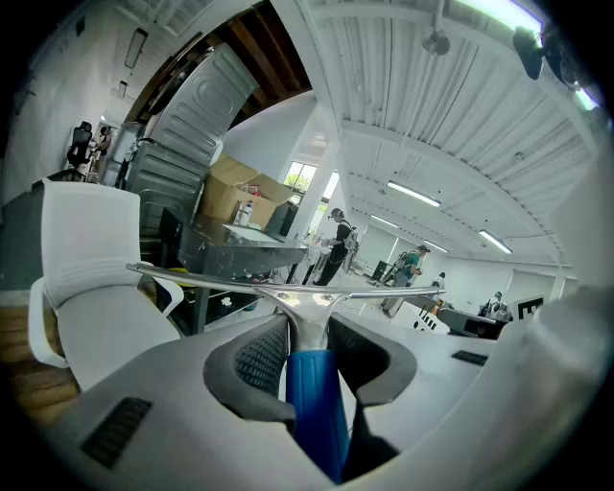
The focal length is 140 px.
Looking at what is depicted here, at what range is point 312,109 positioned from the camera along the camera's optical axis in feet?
5.167

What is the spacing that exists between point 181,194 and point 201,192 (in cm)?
17.6

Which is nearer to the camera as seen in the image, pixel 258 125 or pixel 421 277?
pixel 258 125

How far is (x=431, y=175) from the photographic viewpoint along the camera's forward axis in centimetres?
222.2

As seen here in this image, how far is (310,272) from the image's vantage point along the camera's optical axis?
6.925 ft

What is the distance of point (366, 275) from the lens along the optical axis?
4641mm

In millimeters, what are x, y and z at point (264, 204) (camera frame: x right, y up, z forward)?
(-395, 369, 1297)

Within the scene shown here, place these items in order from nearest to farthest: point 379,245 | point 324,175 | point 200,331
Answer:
point 200,331, point 324,175, point 379,245

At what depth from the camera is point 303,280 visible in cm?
192.2

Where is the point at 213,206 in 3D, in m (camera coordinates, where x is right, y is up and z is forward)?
(-0.747, 0.302, 1.030)

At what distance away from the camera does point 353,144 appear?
262.0 centimetres

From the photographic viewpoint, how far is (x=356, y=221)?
181.96 inches

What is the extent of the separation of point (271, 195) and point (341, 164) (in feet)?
7.429

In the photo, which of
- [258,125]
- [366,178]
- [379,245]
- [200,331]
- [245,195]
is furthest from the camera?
[379,245]

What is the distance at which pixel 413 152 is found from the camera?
1.766 meters

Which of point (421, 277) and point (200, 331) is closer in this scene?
point (200, 331)

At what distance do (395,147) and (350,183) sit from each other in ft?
8.124

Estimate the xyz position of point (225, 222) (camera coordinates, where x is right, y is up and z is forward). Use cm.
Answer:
(-57.4, 15.8, 94.9)

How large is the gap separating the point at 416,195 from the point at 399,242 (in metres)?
2.115

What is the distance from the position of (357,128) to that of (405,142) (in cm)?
80.2

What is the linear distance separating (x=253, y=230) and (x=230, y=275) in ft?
2.040

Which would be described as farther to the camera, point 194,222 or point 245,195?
point 245,195

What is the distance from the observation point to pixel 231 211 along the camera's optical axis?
1046 mm
